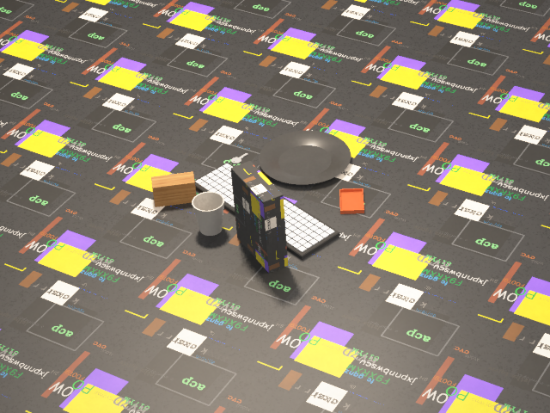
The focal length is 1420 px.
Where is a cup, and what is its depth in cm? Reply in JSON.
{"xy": [209, 212], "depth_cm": 350.5}
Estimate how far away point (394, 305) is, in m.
3.317
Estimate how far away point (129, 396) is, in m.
3.134
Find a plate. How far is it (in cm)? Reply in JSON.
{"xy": [304, 157], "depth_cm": 380.0}
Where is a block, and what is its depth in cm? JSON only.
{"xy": [174, 188], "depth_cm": 364.4}
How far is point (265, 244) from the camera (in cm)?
338.6
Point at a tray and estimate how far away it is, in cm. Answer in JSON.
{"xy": [351, 200], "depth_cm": 364.0}
